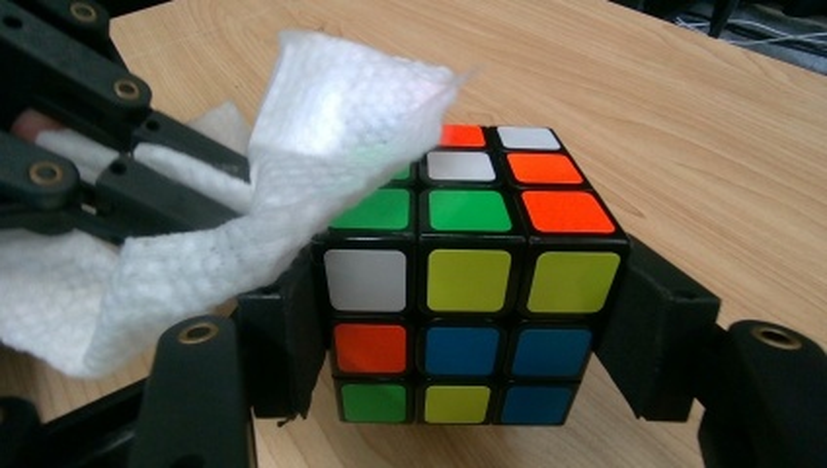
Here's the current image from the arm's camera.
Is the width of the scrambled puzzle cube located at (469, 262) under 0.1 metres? yes
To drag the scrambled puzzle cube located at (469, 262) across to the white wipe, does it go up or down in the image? up
